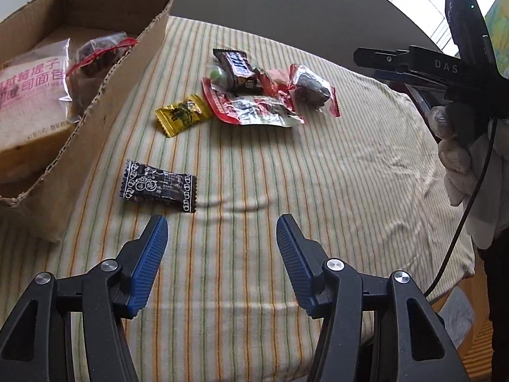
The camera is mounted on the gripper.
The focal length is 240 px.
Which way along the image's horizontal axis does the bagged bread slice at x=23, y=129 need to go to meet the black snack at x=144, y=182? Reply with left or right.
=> Right.
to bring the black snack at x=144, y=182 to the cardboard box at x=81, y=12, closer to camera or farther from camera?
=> Farther.
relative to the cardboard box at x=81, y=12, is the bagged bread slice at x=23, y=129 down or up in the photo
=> Down.
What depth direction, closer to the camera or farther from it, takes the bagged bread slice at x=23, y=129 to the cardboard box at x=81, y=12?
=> Farther.
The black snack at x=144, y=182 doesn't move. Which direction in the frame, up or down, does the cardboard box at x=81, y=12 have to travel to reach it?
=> Down.
